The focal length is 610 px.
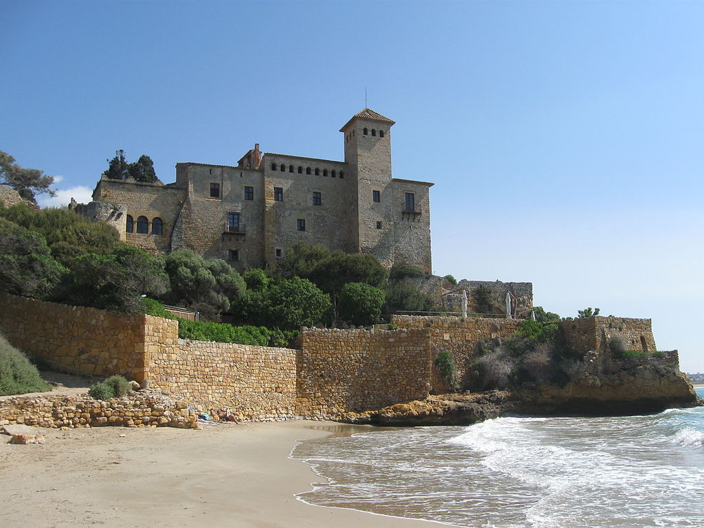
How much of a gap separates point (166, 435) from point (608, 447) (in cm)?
1055

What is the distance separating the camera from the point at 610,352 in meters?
26.3

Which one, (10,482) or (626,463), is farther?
(626,463)

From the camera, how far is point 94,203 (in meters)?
33.8

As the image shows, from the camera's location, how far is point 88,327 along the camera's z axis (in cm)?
1583

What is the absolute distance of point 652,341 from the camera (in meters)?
28.2

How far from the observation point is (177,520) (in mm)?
7059

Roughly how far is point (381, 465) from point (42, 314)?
1023 cm

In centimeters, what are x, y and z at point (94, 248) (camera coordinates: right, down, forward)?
(-1106, -66, 2616)

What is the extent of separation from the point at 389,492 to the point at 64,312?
1073cm

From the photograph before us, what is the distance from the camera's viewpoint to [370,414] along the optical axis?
71.8 ft

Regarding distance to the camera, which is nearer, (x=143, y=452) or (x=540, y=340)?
(x=143, y=452)

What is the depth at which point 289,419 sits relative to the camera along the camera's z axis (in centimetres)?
2088

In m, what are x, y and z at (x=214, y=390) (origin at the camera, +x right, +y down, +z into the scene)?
(-4.10, 3.79, 18.19)

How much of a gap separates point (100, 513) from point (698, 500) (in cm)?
855

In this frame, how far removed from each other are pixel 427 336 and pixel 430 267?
19.1 meters

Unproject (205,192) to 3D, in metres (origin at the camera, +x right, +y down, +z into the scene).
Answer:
(-9.33, -4.54, 38.88)

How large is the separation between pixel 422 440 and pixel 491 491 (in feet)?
22.8

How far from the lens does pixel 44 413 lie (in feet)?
42.0

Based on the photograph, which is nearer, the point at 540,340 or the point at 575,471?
the point at 575,471

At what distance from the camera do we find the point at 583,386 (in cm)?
2525

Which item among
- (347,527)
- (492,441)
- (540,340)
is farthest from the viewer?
(540,340)

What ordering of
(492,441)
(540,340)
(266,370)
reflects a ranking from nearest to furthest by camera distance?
(492,441), (266,370), (540,340)
